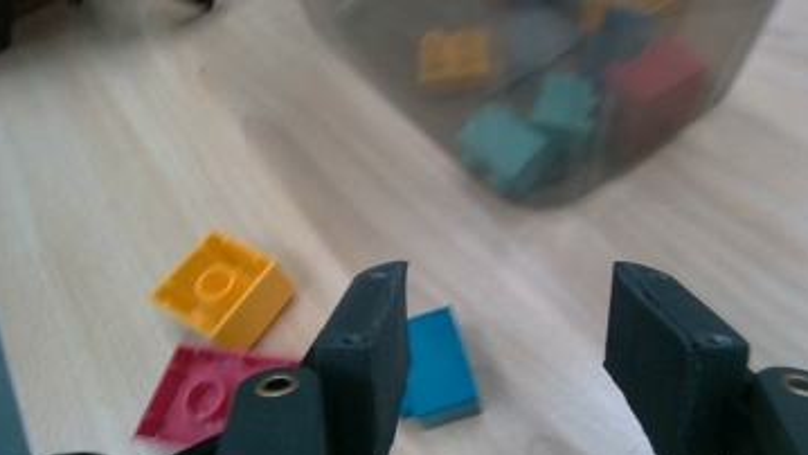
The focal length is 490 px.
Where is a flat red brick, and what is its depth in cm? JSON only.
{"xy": [201, 393], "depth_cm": 15.4}
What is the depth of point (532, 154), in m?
0.178
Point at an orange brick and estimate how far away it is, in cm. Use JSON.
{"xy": [223, 287], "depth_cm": 16.7}
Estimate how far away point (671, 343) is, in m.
0.075
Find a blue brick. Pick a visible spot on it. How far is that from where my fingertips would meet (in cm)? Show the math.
Where the fingertips would meet: at (507, 298), depth: about 11.2 cm
Blue brick: at (440, 368), depth: about 14.5 cm
Ahead = object depth - fingertip depth = 14.5 - 11.2 = 3.3 cm
Right of the fingertips: about -1.7 cm
Down from the fingertips: about 2.3 cm
Straight-line distance = sqrt(ahead^2 + right^2 + down^2) = sqrt(3.3^2 + (-1.7)^2 + 2.3^2) = 4.4 cm
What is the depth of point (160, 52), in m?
0.279
